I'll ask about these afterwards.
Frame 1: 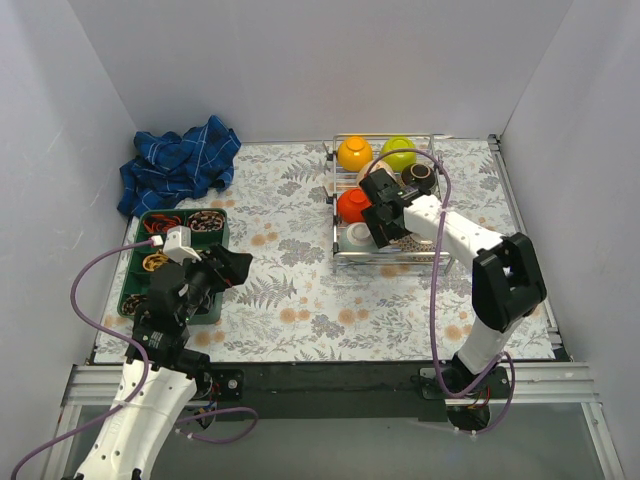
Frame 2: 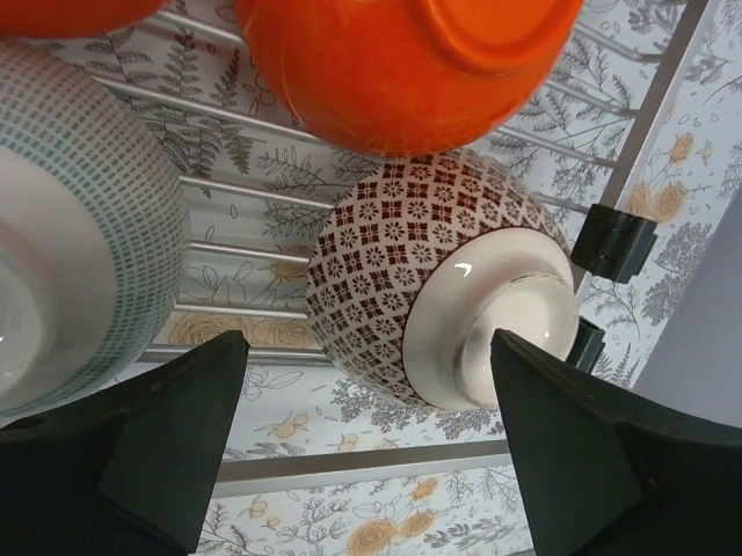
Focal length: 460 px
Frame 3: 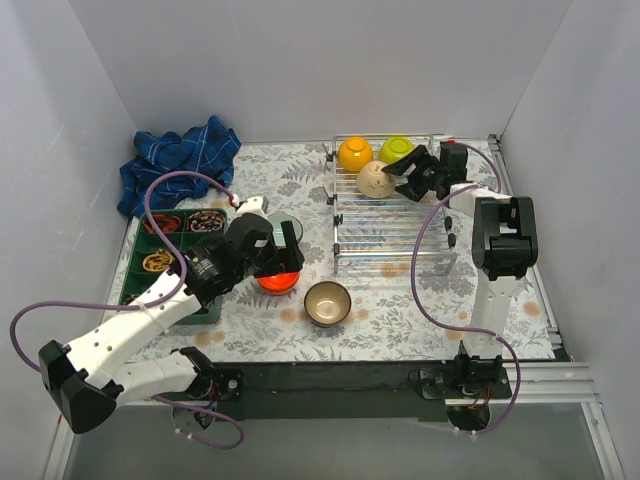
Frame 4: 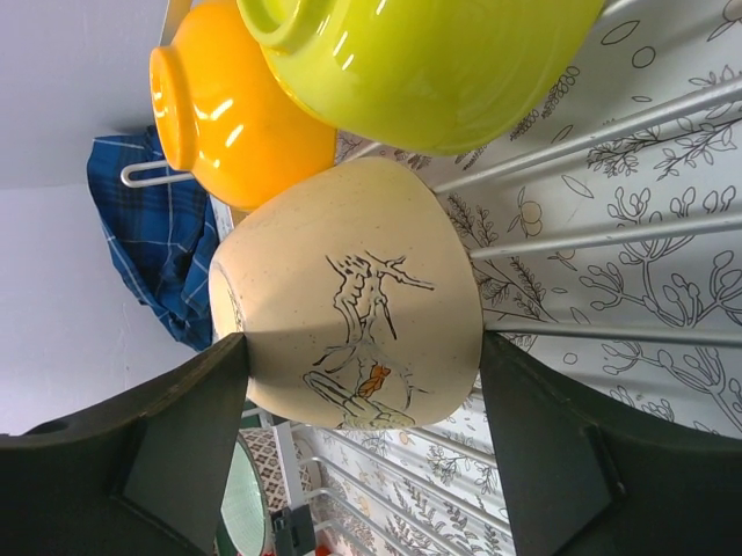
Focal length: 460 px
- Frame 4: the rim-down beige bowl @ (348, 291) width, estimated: 0.072 m.
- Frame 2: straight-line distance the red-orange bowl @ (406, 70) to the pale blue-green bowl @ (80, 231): 0.087 m.
